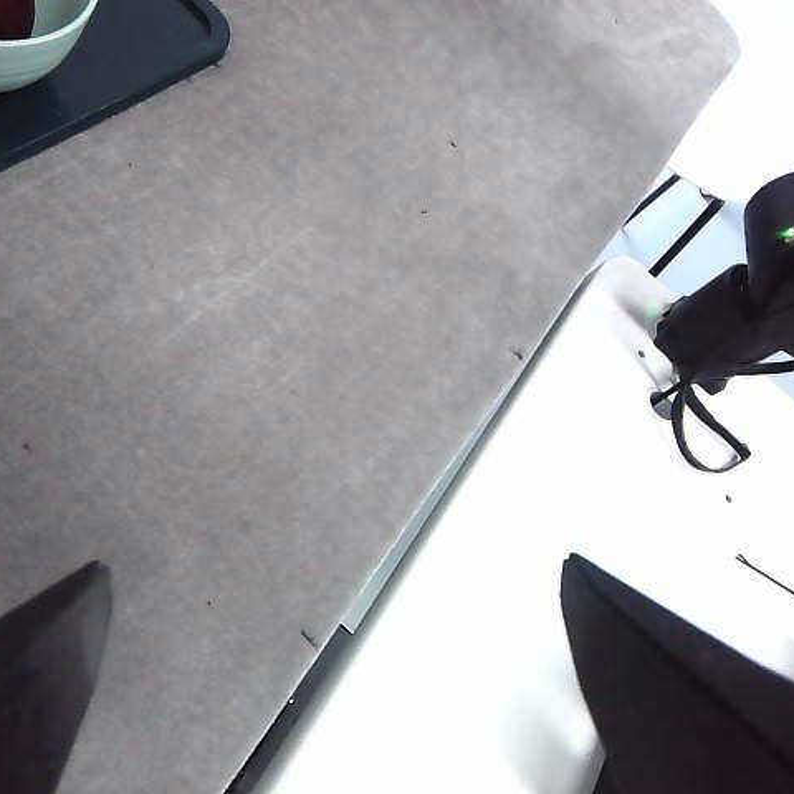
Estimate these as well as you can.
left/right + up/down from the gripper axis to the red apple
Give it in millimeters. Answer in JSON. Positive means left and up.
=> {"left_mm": 153, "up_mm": 109}
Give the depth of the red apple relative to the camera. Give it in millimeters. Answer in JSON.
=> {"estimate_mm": 339}
